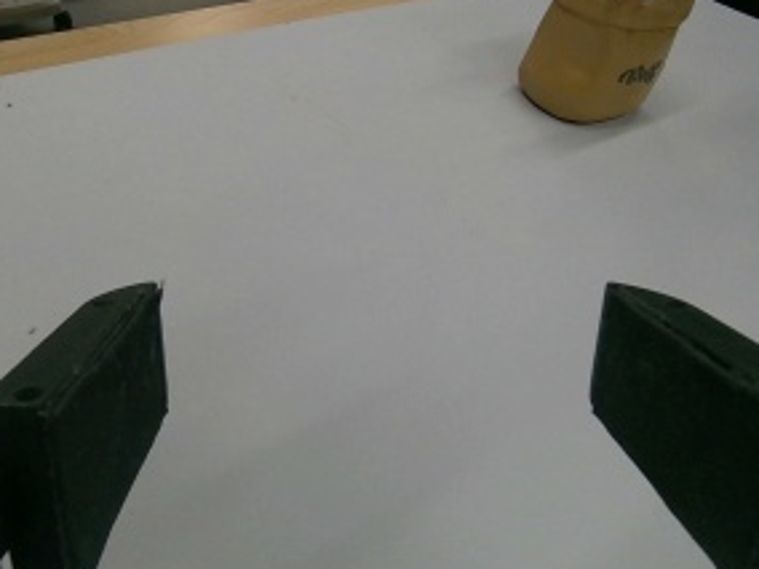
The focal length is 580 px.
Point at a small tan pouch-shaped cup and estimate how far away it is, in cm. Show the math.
Pixel: (599, 49)
Opposite edges: (549, 9), (662, 63)
Span in pixels = sqrt((662 - 549)^2 + (63 - 9)^2) = 125 px
Real span: about 7.4 cm
Depth = focal length * real span / span in pixels = 580 * 7.4 / 125 = 34.3 cm
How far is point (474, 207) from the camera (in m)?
0.29
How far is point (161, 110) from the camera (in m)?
0.34
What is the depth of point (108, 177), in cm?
29.1
